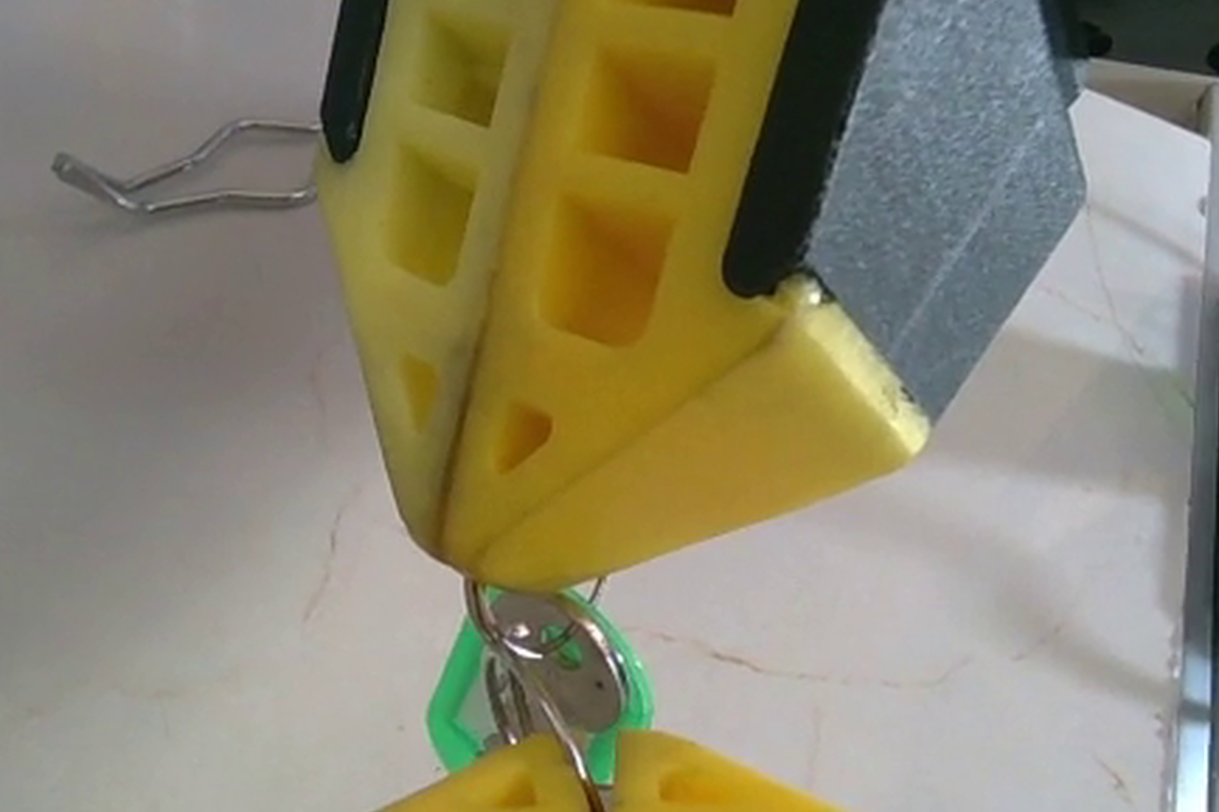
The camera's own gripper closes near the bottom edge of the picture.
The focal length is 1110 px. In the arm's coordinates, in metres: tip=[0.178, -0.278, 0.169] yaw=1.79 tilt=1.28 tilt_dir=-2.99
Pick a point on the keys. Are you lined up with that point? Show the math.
Keys: pixel (582, 667)
Spot straight below the gripper: below the picture
Offset right in the picture ≈ -0.003 m
Offset up in the picture ≈ 0.010 m
Picture right, in the arm's axes = (cos(yaw), sin(yaw)) = (cos(1.79), sin(1.79)) = (-0.217, 0.976)
Picture up, in the arm's axes = (-sin(yaw), cos(yaw)) = (-0.976, -0.217)
Move = offset right × picture right + offset up × picture up = -0.003 × (-0.217, 0.976) + 0.010 × (-0.976, -0.217) = (-0.009, -0.005) m
Target = tip + move = (0.178, -0.278) + (-0.009, -0.005) = (0.169, -0.283) m
Length of the move = √((-0.009)² + (-0.005)²) = 0.010 m
Lined up (within 0.02 m)? 0.010 < 0.02, so yes
